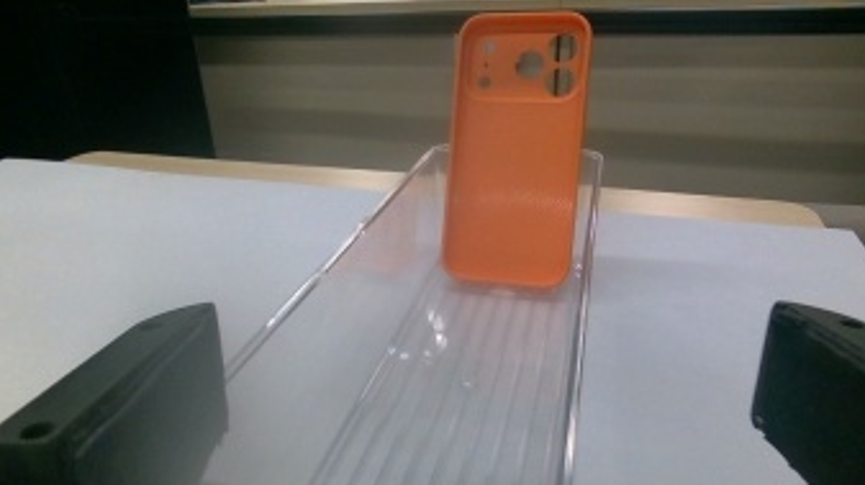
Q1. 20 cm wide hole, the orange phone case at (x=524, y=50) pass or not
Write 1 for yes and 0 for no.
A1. 1

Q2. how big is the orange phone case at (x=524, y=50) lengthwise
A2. That's around 153 mm.

